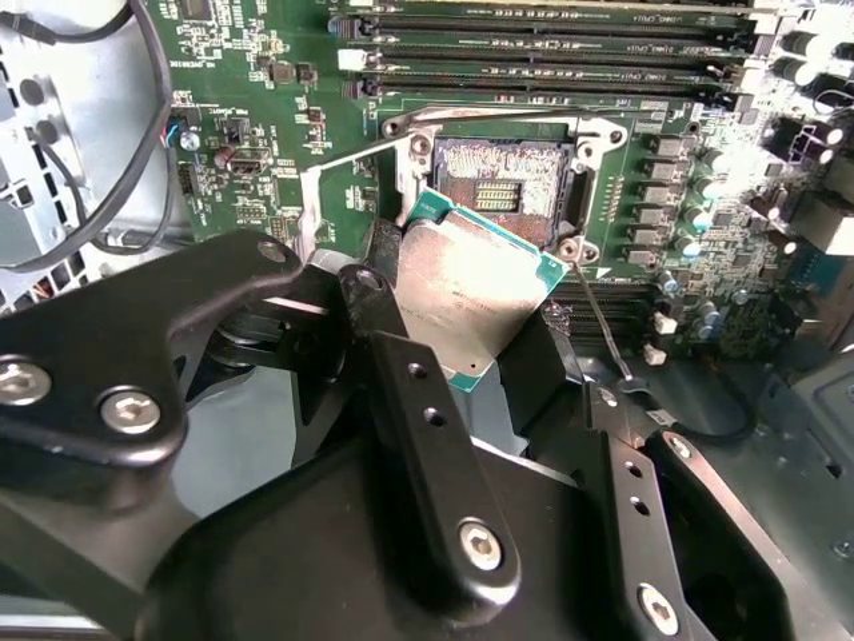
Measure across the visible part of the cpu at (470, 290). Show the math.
Actual size ≈ 4.2 cm
Opposite edges: (403, 235), (518, 330)
Size in pixels = sqrt((518 - 403)^2 + (330 - 235)^2) = 149 px
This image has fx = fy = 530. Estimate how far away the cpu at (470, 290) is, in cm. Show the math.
Depth = focal length * actual size / size in pixels = 530 * 4.2 / 149 = 14.9 cm
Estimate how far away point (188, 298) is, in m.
0.09
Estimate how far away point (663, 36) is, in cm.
19.8
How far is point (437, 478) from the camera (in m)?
0.07
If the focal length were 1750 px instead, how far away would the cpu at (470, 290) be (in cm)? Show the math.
Depth = focal length * actual size / size in pixels = 1750 * 4.2 / 149 = 49.3 cm
